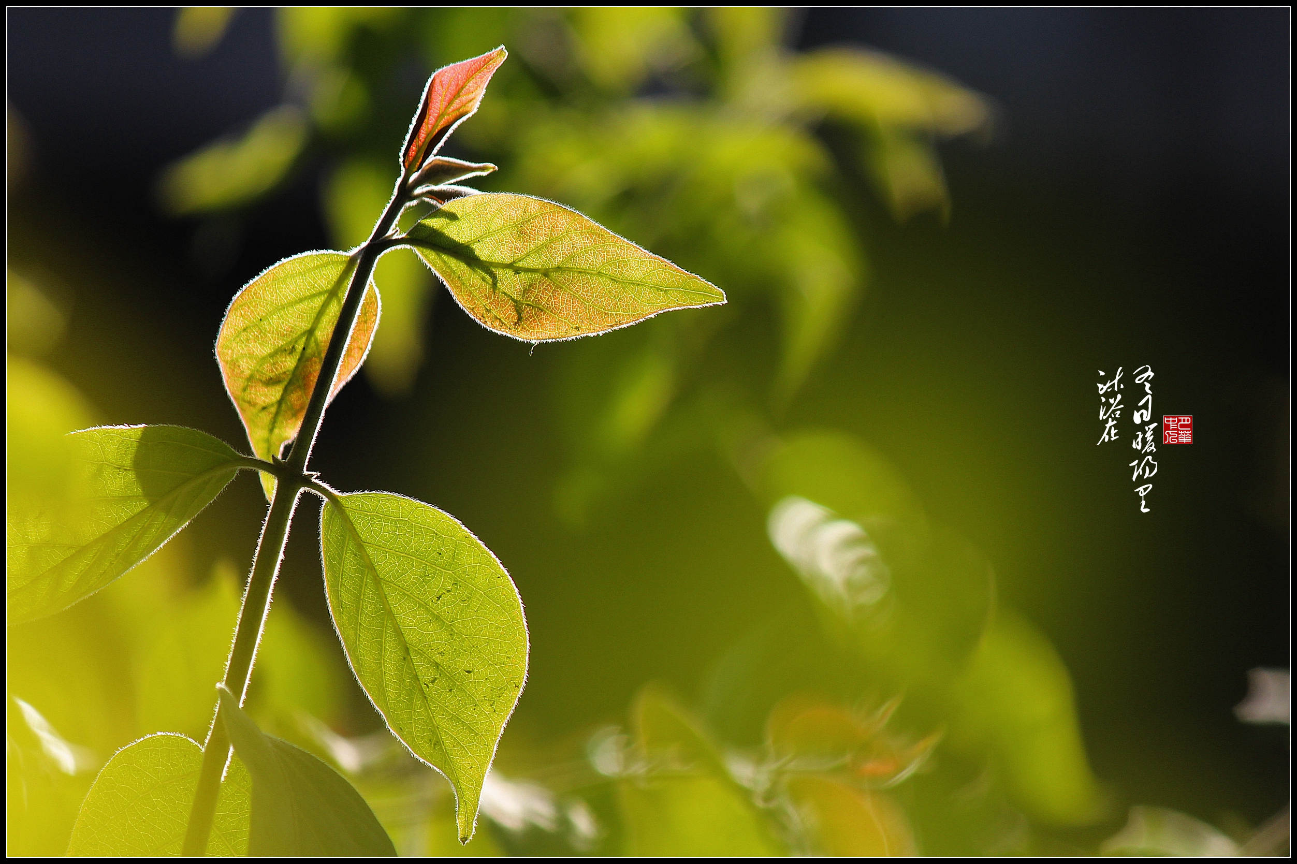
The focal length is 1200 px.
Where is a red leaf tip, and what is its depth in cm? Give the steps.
Location: (449, 104)
Edge pixels: (402, 164), (501, 45)
Span in pixels = √((501 - 402)² + (164 - 45)²) = 155 px
Physical span ≈ 1.9 cm
Distance = focal length · physical span / span in pixels = 1200 · 1.9 / 155 = 14.7 cm
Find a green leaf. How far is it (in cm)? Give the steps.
Location: (427, 632)
Edge pixels: (370, 492), (471, 834)
Span in pixels = √((471 - 370)² + (834 - 492)²) = 357 px
Physical span ≈ 4.4 cm
Distance = focal length · physical span / span in pixels = 1200 · 4.4 / 357 = 14.8 cm
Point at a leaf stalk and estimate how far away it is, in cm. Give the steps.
Location: (279, 529)
Edge pixels: (180, 851), (404, 177)
Span in pixels = √((404 - 180)² + (851 - 177)²) = 710 px
Physical span ≈ 8.4 cm
Distance = focal length · physical span / span in pixels = 1200 · 8.4 / 710 = 14.2 cm
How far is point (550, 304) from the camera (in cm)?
14.7
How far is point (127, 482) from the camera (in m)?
0.148
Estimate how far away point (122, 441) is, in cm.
14.7
